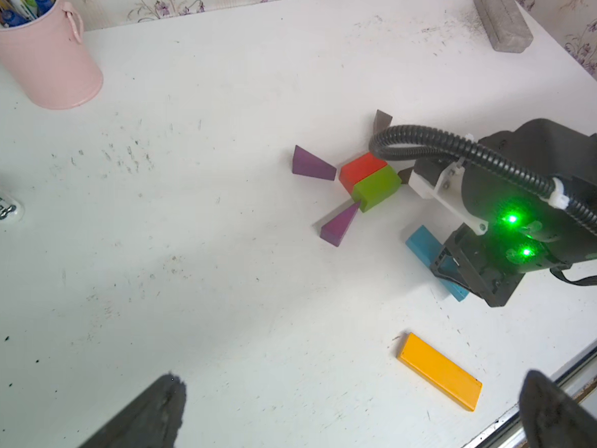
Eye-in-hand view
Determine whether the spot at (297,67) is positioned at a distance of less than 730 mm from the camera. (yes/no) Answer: Yes.
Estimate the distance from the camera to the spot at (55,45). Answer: Roughly 435 mm.
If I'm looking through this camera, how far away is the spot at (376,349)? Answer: Roughly 381 mm.
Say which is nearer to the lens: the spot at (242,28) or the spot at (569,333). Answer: The spot at (569,333).
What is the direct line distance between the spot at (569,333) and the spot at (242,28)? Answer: Roughly 647 mm.
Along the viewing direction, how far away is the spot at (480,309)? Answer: Roughly 399 mm.
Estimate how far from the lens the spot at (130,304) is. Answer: Roughly 401 mm.
